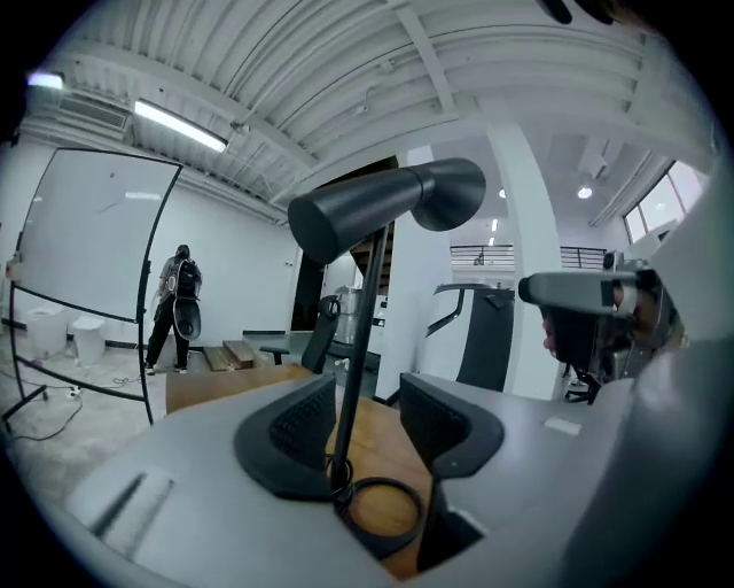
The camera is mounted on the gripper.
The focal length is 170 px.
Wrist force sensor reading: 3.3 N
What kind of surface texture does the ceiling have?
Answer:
The ceiling has long parallel ridges, like corrugated metal.
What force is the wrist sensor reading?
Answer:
3.3 N
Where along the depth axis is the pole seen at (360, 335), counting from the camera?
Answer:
roughly 0.12 m
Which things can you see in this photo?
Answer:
I can see a whiteboard on a stand, a person with a backpack, a black lamp-like object, an office chair, a wooden surface, white pillars and ceiling lights.
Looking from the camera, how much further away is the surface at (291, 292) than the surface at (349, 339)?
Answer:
roughly 1.19 m
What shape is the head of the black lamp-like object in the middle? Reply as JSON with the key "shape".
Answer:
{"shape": "cylinder"}
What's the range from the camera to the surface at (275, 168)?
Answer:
roughly 2.08 m
